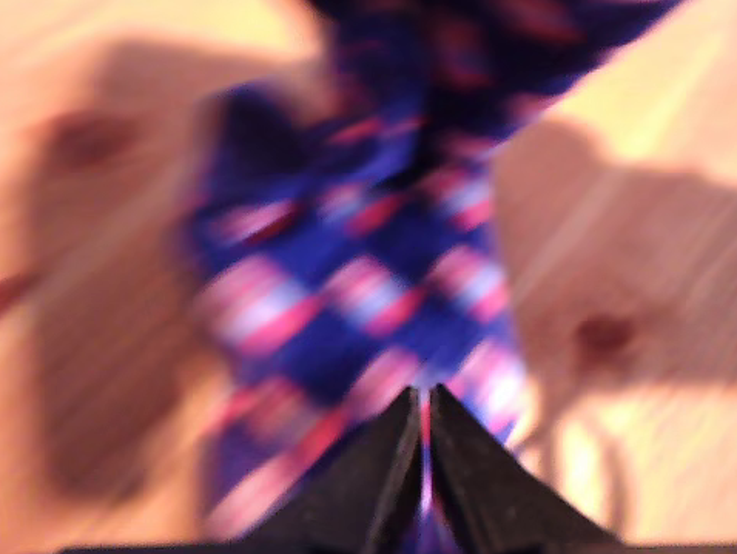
The spot at [708, 332] appears at a camera distance of 0.196 metres.
The Euclidean distance from the spot at [255, 338] to the spot at [127, 110] measures 0.082 metres.
The distance between the lens and the spot at [0, 247] is 0.184 metres.
Depth comparison of the spot at [255, 338] and the spot at [30, 97]: the farther is the spot at [30, 97].
The spot at [30, 97] and the spot at [131, 326] are 0.071 metres apart.
